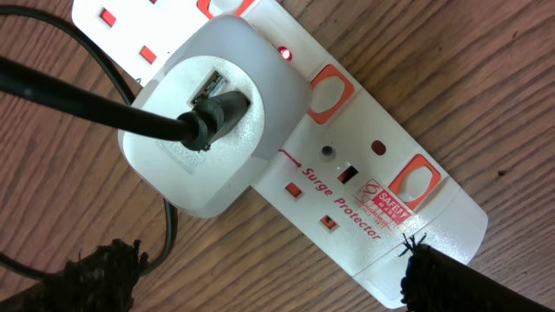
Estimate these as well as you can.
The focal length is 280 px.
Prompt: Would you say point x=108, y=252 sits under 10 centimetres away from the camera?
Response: Yes

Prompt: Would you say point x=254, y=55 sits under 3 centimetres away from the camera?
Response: No

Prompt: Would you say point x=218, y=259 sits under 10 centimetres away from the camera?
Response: No

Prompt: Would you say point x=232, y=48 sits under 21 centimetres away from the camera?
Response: Yes

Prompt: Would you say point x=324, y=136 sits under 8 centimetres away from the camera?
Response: No

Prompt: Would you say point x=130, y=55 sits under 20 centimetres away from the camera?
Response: Yes

